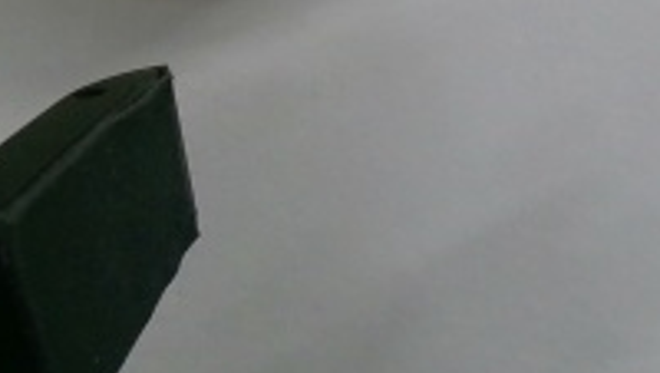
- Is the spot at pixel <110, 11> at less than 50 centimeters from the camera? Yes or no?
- yes
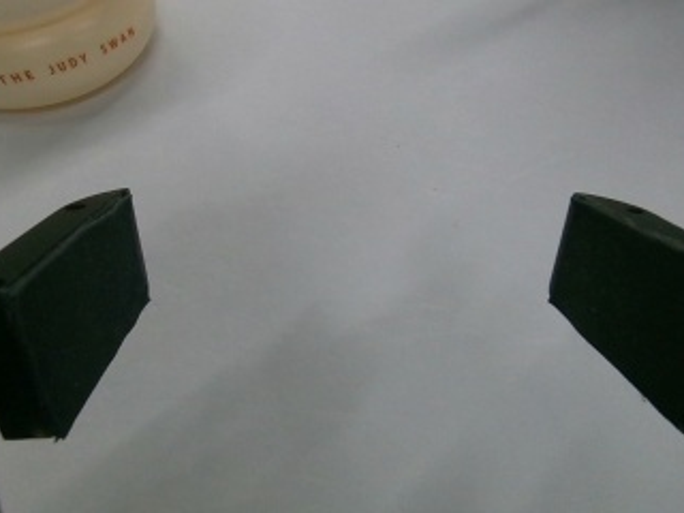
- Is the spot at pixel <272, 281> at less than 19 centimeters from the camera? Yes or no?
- yes
